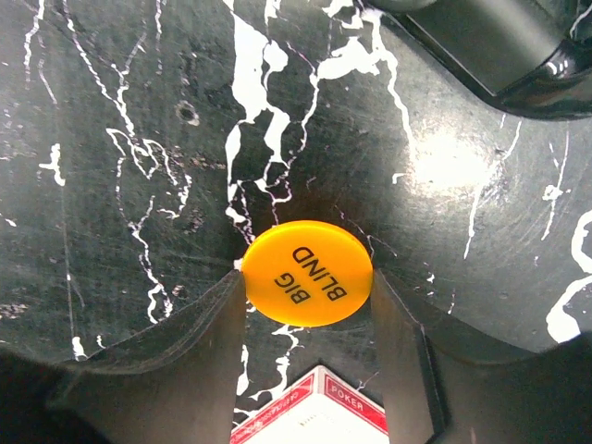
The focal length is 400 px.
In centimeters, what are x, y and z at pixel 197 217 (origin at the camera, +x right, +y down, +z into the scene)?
(-3.8, -0.2, 15.8)

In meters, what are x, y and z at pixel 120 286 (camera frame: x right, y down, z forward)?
(-0.076, 0.028, 0.177)

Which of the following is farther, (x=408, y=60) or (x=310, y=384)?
(x=310, y=384)

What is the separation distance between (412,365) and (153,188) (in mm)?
114

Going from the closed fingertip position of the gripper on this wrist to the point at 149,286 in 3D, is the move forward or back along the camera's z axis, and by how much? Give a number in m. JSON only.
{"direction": "forward", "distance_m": 0.027}

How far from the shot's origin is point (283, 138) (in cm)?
14.1

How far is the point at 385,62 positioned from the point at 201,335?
98 millimetres

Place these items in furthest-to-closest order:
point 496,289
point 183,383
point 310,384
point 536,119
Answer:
point 310,384, point 496,289, point 536,119, point 183,383

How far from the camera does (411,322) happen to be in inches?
3.52

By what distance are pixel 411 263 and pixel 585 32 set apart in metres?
0.095

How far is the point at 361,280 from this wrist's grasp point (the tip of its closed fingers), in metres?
0.019

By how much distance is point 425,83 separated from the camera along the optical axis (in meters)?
0.128

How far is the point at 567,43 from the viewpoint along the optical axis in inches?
3.92

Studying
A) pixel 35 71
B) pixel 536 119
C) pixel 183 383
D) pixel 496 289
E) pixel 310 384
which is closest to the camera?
pixel 183 383

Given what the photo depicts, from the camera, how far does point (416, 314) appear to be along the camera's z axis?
9.5cm

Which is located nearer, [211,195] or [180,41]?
[180,41]

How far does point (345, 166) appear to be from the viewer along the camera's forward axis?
0.470 feet

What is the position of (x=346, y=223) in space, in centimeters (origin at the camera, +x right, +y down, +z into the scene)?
(1.9, 0.1, 15.3)

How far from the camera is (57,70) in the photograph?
0.453ft

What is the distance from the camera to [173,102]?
0.456 ft

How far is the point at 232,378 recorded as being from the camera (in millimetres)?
113

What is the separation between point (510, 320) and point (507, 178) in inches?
2.61

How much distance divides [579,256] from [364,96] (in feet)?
0.346

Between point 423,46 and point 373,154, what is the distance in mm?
37

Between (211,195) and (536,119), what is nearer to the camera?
(536,119)

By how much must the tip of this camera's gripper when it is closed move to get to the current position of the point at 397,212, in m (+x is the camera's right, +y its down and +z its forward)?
(0.032, -0.024, 0.000)

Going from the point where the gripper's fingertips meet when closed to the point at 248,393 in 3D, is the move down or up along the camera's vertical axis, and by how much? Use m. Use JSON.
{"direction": "down", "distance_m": 0.065}
